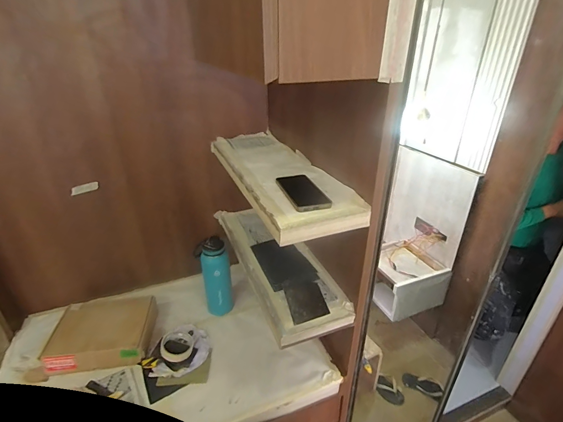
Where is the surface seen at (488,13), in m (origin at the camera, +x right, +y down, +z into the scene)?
(0.890, -0.852, 1.376)

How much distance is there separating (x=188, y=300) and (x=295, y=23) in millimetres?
1000

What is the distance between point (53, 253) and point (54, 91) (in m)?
0.532

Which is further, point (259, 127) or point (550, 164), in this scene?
point (550, 164)

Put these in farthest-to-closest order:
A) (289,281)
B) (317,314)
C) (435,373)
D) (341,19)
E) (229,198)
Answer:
(435,373) → (229,198) → (289,281) → (317,314) → (341,19)

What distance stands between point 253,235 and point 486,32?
1.342 meters

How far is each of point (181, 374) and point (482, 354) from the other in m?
1.667

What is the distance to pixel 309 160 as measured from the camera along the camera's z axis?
895 millimetres

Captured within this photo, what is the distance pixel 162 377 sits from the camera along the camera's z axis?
2.918 ft

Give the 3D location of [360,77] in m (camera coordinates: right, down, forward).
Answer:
(0.125, -0.212, 0.508)

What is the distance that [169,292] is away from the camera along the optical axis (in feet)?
3.911

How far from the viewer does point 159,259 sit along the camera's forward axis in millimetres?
1242

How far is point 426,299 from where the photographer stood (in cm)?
177.5

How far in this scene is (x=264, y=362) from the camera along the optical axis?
0.928 m

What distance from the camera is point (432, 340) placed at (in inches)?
75.89

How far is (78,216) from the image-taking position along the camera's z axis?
3.393ft

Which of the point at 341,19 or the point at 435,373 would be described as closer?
the point at 341,19

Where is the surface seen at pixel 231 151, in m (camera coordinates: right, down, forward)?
(-0.154, -0.180, 0.975)

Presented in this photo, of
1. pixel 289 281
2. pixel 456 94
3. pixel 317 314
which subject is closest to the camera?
pixel 317 314

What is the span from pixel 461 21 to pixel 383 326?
5.628ft

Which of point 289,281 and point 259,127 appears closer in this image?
point 289,281

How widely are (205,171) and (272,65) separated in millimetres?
735

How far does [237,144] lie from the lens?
1020 millimetres
